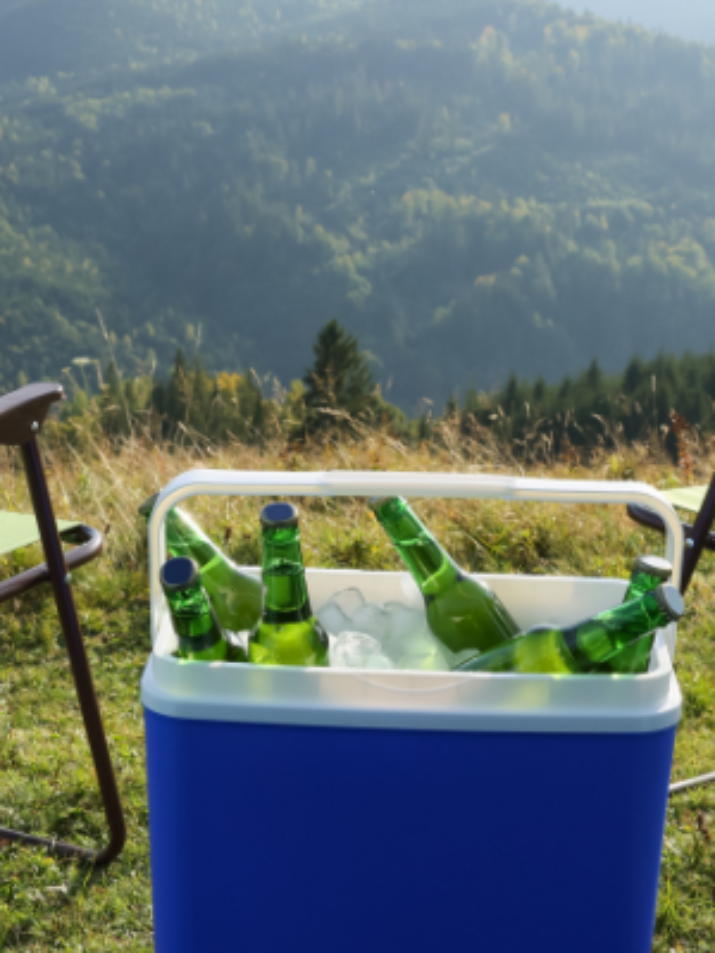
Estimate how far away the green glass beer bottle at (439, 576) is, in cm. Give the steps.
Edge pixels: (378, 498), (490, 650)
Real size ≈ 20.4 cm
Size in pixels = sqrt((490 - 378)^2 + (650 - 498)^2) = 189 px
Focal length ≈ 1370 px
Distance from the camera = focal length * real size / size in pixels = 1370 * 20.4 / 189 = 147.9 cm
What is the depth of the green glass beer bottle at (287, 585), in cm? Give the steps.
Edge pixels: (291, 504), (282, 665)
Real size ≈ 16.5 cm
Size in pixels = sqrt((291 - 282)^2 + (665 - 504)^2) = 161 px
Distance from the camera = focal length * real size / size in pixels = 1370 * 16.5 / 161 = 140.4 cm
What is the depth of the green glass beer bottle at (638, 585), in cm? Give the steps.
Edge pixels: (657, 555), (622, 674)
Real size ≈ 12.0 cm
Size in pixels = sqrt((657 - 622)^2 + (674 - 555)^2) = 124 px
Distance from the camera = focal length * real size / size in pixels = 1370 * 12.0 / 124 = 132.6 cm
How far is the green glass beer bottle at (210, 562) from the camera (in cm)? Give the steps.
Edge pixels: (163, 530), (259, 620)
Real size ≈ 14.8 cm
Size in pixels = sqrt((259 - 163)^2 + (620 - 530)^2) = 132 px
Distance from the camera = focal length * real size / size in pixels = 1370 * 14.8 / 132 = 153.6 cm
